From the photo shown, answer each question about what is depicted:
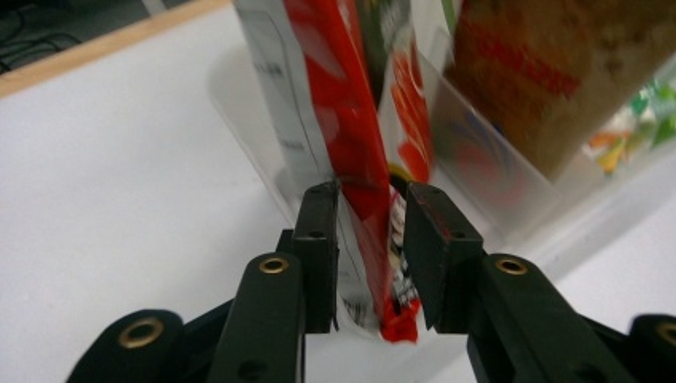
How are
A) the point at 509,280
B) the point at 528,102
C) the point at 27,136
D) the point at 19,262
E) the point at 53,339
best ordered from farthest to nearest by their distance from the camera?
1. the point at 27,136
2. the point at 19,262
3. the point at 53,339
4. the point at 528,102
5. the point at 509,280

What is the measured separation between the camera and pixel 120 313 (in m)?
0.194

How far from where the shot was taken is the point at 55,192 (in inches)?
9.12

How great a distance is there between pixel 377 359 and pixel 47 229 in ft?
0.722

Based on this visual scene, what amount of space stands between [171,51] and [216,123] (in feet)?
0.311

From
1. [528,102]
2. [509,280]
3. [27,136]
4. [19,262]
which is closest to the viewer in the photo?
[509,280]

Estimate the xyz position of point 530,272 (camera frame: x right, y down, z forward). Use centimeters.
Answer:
(3.9, 1.6, 6.9)

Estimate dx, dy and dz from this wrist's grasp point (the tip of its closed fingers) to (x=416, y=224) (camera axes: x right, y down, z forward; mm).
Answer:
(11, 2, -18)

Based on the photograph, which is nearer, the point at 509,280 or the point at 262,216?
the point at 509,280

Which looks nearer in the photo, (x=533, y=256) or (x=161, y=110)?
(x=533, y=256)

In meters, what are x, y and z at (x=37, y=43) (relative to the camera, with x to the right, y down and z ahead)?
(-1.132, -0.556, 1.297)

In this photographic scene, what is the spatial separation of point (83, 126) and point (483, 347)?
301 mm

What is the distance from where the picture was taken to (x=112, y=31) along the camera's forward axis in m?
1.330

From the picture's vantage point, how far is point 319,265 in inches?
2.97

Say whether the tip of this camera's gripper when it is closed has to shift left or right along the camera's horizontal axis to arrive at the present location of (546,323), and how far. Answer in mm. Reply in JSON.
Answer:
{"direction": "right", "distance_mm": 23}

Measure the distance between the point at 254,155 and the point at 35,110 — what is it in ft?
0.597

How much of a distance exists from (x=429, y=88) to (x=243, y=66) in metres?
0.164

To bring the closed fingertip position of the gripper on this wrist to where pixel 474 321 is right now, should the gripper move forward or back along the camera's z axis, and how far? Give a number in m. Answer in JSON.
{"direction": "back", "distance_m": 0.036}

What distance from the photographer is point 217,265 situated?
0.207 m

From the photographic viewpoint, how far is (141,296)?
0.199 metres

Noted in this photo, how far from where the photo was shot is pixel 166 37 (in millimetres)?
305

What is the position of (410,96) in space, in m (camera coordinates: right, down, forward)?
(0.032, -0.040, 0.147)

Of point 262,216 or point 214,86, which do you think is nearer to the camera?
point 262,216

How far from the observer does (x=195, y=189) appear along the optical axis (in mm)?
232

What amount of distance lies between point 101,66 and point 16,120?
74mm

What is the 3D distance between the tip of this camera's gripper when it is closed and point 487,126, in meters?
0.098

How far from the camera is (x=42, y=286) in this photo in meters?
0.202
